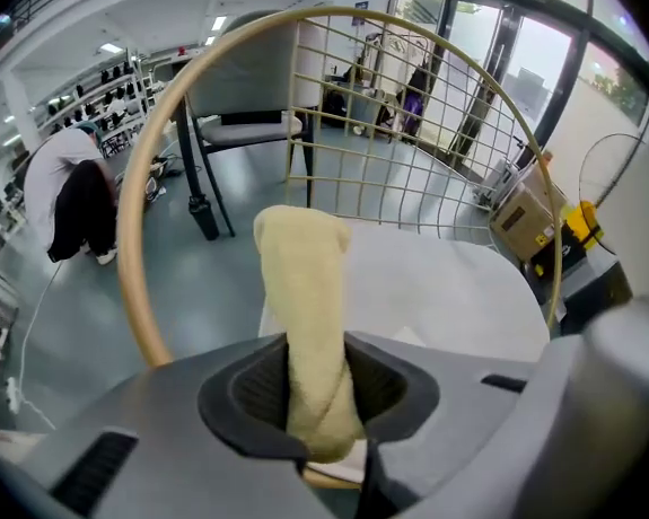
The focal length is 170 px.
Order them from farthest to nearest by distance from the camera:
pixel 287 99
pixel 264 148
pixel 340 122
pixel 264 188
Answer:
1. pixel 340 122
2. pixel 264 148
3. pixel 264 188
4. pixel 287 99

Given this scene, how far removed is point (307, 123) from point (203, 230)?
2.185 feet

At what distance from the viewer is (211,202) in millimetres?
863

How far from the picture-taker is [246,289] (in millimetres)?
613

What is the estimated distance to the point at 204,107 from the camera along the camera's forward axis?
309 millimetres

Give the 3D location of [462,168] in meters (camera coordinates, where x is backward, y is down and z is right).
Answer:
(-1.783, -1.200, 1.886)

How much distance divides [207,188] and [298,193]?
62.4 cm

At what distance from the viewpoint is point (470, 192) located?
1.582 meters

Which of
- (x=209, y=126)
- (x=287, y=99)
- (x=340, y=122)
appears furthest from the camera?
(x=340, y=122)

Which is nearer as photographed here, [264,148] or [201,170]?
[201,170]

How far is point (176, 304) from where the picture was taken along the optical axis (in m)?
0.528

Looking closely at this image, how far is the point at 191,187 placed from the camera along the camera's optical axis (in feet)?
1.834

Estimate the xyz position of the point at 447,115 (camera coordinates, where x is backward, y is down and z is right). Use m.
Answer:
(-1.550, -1.881, 1.674)

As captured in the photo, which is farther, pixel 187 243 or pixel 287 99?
pixel 187 243

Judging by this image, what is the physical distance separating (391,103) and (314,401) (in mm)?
2791

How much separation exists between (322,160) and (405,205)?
2.768 feet

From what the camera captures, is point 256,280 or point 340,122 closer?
point 256,280

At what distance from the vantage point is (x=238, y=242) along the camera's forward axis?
2.391 ft

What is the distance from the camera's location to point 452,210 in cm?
130.1

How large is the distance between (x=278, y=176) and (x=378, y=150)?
4.415 feet

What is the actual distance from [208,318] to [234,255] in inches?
11.23

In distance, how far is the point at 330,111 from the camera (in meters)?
1.980

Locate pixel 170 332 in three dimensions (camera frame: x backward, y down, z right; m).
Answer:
(-0.468, 0.279, -0.561)
